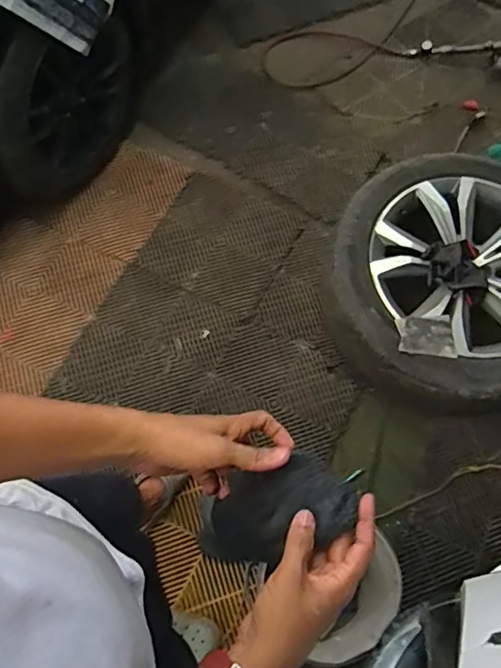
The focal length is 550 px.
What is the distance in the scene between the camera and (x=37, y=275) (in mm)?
1655

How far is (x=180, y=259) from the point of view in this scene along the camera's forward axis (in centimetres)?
169.9

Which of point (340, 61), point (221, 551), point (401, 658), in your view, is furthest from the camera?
point (340, 61)

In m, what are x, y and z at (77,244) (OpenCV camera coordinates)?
(-0.516, -0.267, 1.689)

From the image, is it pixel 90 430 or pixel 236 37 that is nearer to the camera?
pixel 90 430

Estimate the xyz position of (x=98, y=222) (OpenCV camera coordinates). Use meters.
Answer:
(-0.463, -0.340, 1.720)

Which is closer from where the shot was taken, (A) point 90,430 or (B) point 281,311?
(A) point 90,430

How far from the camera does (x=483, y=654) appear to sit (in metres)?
0.683

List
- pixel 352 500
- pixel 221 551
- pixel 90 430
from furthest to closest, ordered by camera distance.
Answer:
pixel 221 551 → pixel 352 500 → pixel 90 430

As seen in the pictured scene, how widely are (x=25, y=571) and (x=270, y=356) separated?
1225 millimetres

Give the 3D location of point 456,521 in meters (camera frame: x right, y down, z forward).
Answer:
(0.548, 0.499, 1.402)

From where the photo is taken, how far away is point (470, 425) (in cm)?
145.5

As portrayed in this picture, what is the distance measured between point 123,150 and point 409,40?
1113 mm

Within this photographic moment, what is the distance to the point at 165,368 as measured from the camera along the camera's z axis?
157.6 cm

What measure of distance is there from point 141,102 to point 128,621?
1.782 meters

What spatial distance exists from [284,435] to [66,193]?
1.438m

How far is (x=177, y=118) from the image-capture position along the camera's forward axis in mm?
1897

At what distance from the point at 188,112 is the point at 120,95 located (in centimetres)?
24.7

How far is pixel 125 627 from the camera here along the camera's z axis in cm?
43.4

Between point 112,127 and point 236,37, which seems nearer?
point 112,127

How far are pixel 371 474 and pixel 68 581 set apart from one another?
1.161 m

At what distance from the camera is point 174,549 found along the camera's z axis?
1395 mm

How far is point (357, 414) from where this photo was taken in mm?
1502
